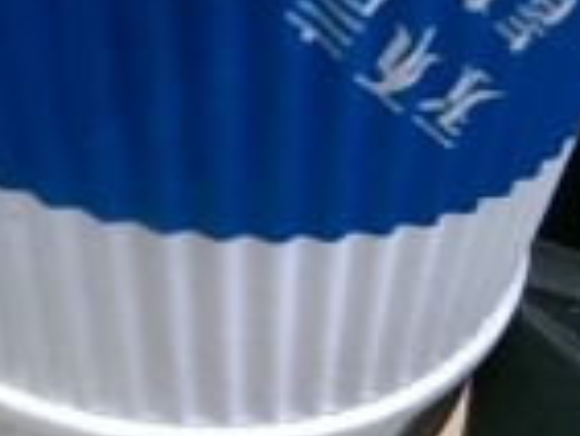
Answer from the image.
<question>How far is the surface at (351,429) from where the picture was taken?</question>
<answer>7 cm</answer>
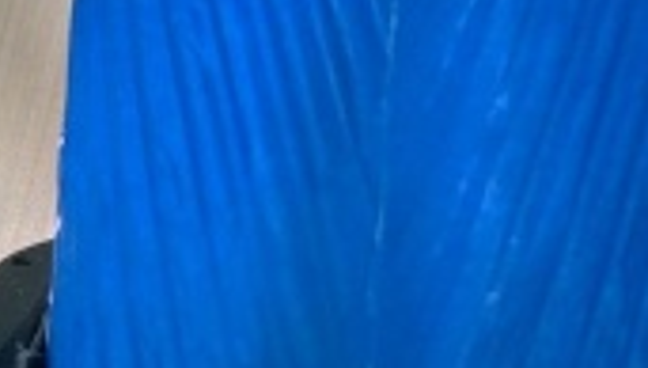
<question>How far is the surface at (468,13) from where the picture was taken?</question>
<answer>6 cm</answer>
